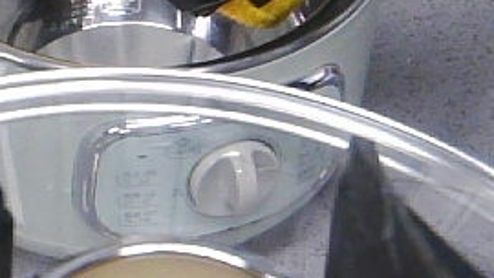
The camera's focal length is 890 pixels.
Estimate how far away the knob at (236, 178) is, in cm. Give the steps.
Actual size ≈ 3.5 cm
Opposite edges: (189, 178), (277, 178)
Size in the image = 277 - 189 = 88 px
Distance from the camera = focal length · actual size / size in the image = 890 · 3.5 / 88 = 35.4 cm
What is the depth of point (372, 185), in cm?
11.9
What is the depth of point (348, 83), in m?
0.390
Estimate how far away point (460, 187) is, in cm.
18.4
